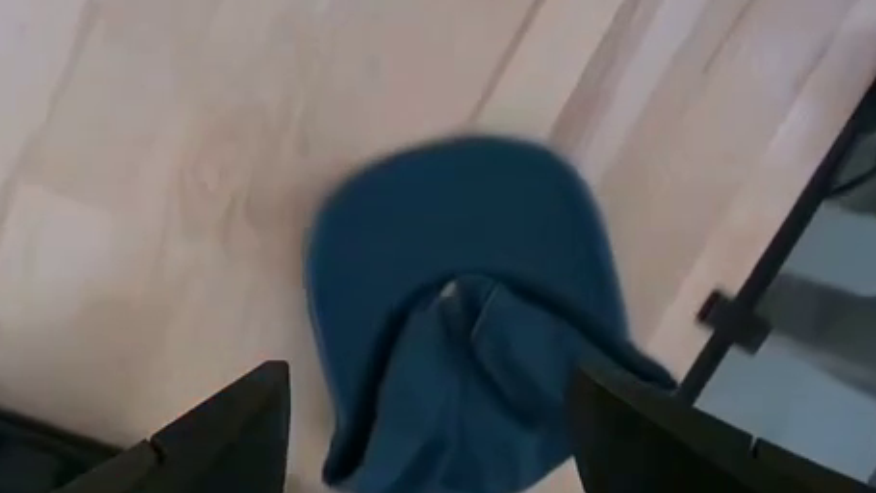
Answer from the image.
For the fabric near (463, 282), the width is 169 mm.
